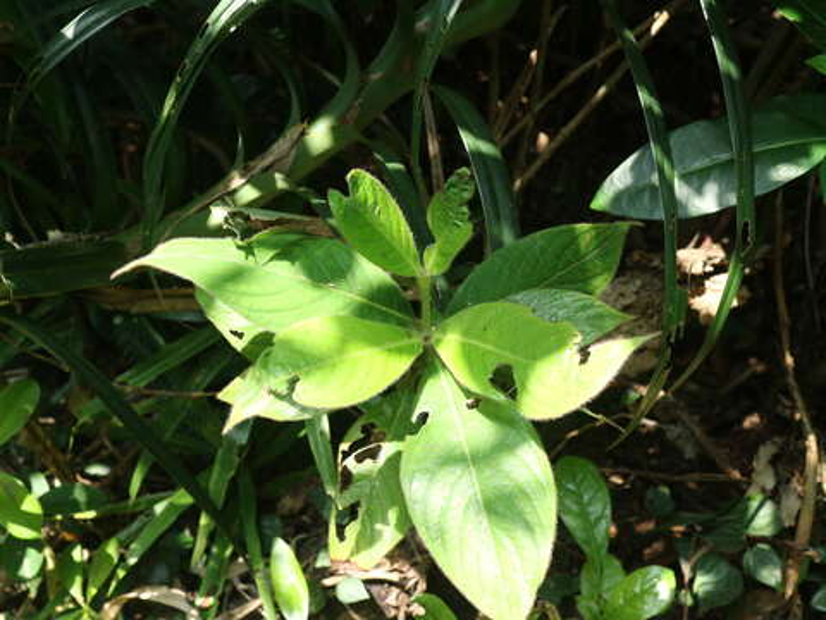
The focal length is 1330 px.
How much does the twig at (x=804, y=419) measure along its longest side? Measure in cm. Answer in a sentence.
Lengthwise, the twig at (x=804, y=419) comes in at around 20 cm.
Depth of the twig at (x=804, y=419) from the viewer? Measure in cm. Answer in a sentence.
The twig at (x=804, y=419) is at a depth of 69 cm.
What's the depth of the small green leaflet at (x=529, y=357) in this frame? Measure in cm. Answer in a sentence.
In this image, the depth of the small green leaflet at (x=529, y=357) is roughly 49 cm.
